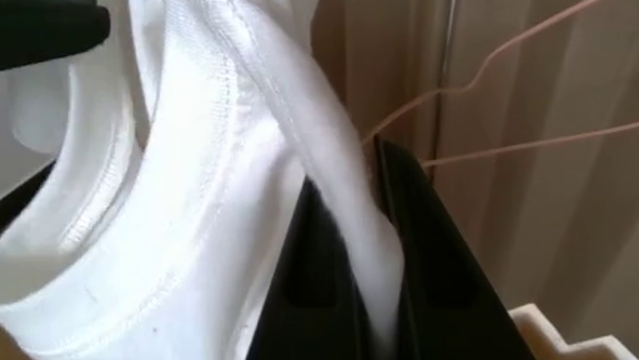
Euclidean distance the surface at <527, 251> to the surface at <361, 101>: 526mm
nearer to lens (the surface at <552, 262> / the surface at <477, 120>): the surface at <477, 120>
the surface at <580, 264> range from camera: 1038mm
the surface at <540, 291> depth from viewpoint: 1189mm
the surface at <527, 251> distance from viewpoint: 1110mm
